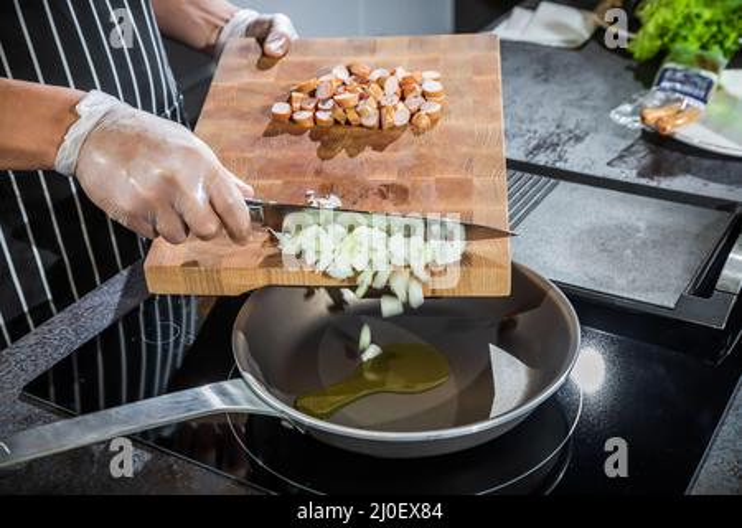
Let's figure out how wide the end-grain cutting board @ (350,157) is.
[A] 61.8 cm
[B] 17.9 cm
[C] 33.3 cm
C
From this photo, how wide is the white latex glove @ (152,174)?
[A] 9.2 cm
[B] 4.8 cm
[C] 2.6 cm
A
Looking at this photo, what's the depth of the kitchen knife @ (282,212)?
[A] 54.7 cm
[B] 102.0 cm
B
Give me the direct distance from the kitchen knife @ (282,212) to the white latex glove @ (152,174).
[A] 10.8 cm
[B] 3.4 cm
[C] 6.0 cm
A
